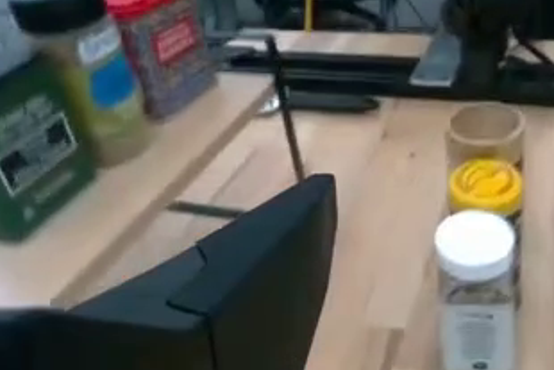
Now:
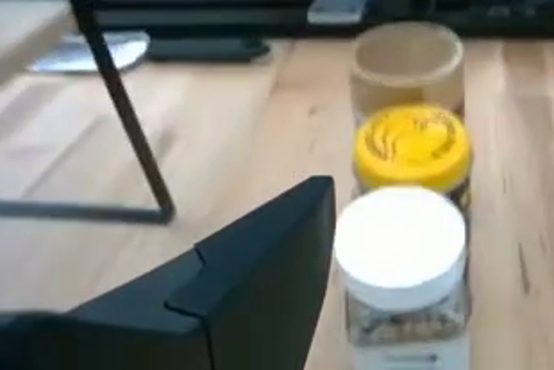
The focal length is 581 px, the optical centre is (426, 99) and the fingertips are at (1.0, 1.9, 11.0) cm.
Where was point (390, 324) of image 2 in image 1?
[465, 291]
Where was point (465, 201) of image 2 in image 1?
[518, 223]
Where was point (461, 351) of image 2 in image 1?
[508, 314]
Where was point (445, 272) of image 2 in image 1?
[499, 263]
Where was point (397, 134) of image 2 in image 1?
[477, 177]
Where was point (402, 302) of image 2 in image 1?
[474, 277]
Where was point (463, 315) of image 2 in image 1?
[511, 294]
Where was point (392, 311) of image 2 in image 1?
[467, 282]
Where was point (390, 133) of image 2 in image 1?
[472, 176]
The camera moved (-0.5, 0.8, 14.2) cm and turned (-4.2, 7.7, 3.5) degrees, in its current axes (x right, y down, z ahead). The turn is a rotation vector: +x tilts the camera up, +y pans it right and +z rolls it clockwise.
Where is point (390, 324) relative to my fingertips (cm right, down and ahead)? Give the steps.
Same point in image 1: (465, 291)
Lens distortion: small
With the camera's turn undone = (465, 291) rotated by (4.2, -7.7, -3.5) degrees = (397, 244)
Parallax in y = 244 - 324 = -80 px
Pixels from centre = 244 - 99 = 145 px
Depth = (focal length · move down - pixels from centre · move ahead) / parallax = (581 · 0.8 - 145 · 14.2) / (-80) = (464.8 - 2059) / (-80) = -1594.2 / (-80) = 19.9 cm
Right of the camera = (x - centre x) · depth / focal length = (390 - 426) · 19.9 / 581 = -1.2 cm
Down from the camera = (y - centre y) · depth / focal length = (324 - 99) · 19.9 / 581 = 7.7 cm
Offset = (right, down, depth) - fingertips = (-1.2, 7.7, 19.9) - (1.0, 1.9, 11.0) = (-2.2, 5.8, 8.9) cm
Would closing now pinch that exact spot? no
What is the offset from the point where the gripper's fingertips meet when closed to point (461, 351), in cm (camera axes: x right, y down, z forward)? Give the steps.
Same point in image 1: (508, 314)
Lens distortion: small
With the camera's turn undone = (508, 314) rotated by (4.2, -7.7, -3.5) degrees = (440, 262)
Parallax in y = 262 - 351 = -89 px
Pixels from centre = 262 - 99 = 163 px
Depth = (focal length · move down - pixels from centre · move ahead) / parallax = (581 · 0.8 - 163 · 14.2) / (-89) = (464.8 - 2314.6) / (-89) = -1849.8 / (-89) = 20.8 cm
Right of the camera = (x - centre x) · depth / focal length = (461 - 426) · 20.8 / 581 = 1.3 cm
Down from the camera = (y - centre y) · depth / focal length = (351 - 99) · 20.8 / 581 = 9.0 cm
Offset = (right, down, depth) - fingertips = (1.3, 9.0, 20.8) - (1.0, 1.9, 11.0) = (0.3, 7.1, 9.8) cm
Would closing now pinch that exact spot? no
